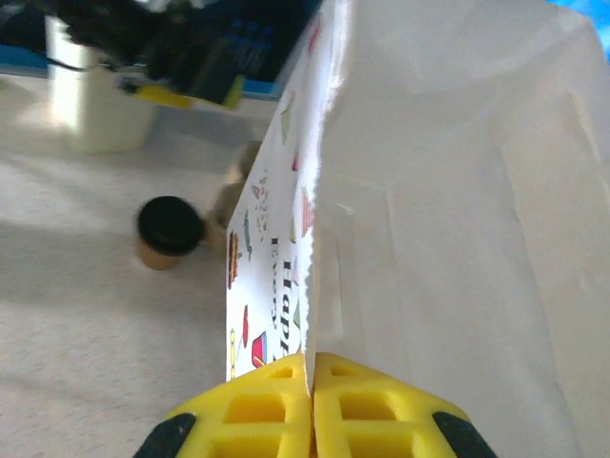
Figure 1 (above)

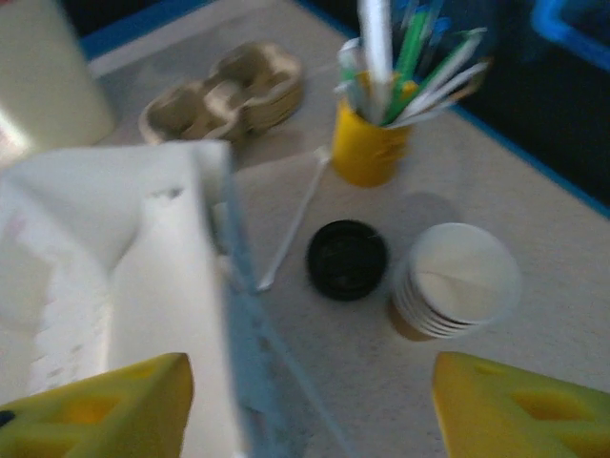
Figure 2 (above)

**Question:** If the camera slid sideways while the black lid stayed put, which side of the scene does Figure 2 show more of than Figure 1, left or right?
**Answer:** left

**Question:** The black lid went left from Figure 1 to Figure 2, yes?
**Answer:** no

